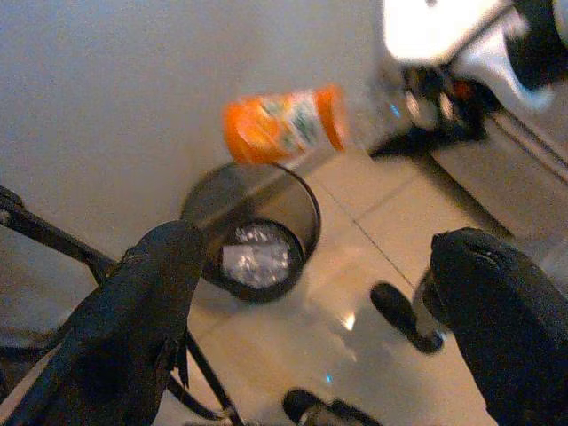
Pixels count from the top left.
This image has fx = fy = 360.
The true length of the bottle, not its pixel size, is 9.9 cm.
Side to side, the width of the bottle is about 5.2 cm.
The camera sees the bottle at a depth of 28.0 cm.
